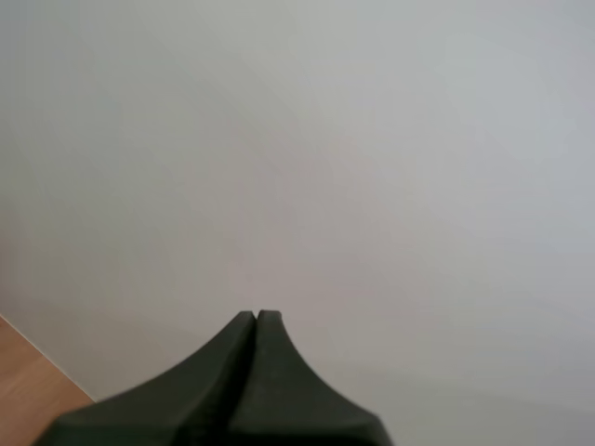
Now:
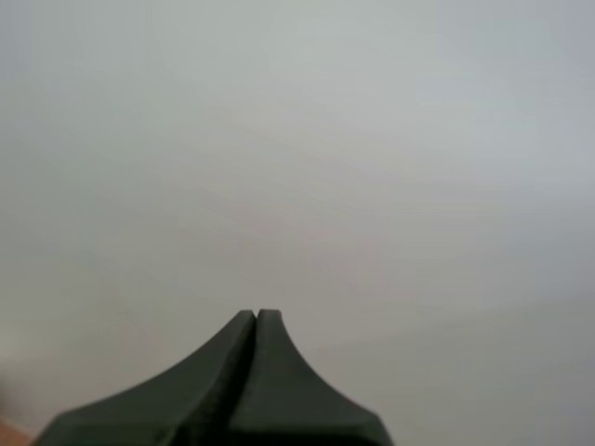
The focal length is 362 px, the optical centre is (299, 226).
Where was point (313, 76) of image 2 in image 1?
[351, 94]
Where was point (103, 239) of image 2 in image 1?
[95, 175]
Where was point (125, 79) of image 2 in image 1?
[152, 18]
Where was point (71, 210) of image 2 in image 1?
[70, 135]
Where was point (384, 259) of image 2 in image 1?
[352, 301]
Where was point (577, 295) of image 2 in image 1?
[517, 403]
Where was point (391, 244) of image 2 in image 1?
[364, 291]
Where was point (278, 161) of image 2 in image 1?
[284, 168]
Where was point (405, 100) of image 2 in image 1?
[438, 160]
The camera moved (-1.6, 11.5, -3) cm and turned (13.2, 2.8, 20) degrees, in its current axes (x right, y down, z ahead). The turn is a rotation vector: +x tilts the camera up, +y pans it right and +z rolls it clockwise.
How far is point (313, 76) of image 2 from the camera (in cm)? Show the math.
Match in image 1: (351, 94)
Lens distortion: small
Corrected for the turn = (351, 94) rotated by (-13.2, -2.8, -20) degrees = (299, 175)
Disparity in y = 175 - 76 = 99 px
Pixels from centre = 175 - 226 = -51 px
Depth = (focal length * move down - pixels from centre * move ahead) / disparity = (362 * 11.5 - (-51) * (-3)) / 99 = (4163 - 153) / 99 = 4010 / 99 = 40.5 cm
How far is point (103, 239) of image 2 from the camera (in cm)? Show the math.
Match in image 1: (95, 175)
Lens distortion: small
Corrected for the turn = (95, 175) rotated by (-13.2, -2.8, -20) degrees = (77, 336)
Disparity in y = 336 - 239 = 97 px
Pixels from centre = 336 - 226 = 110 px
Depth = (focal length * move down - pixels from centre * move ahead) / disparity = (362 * 11.5 - 110 * (-3)) / 97 = (4163 - (-330)) / 97 = 4493 / 97 = 46.3 cm
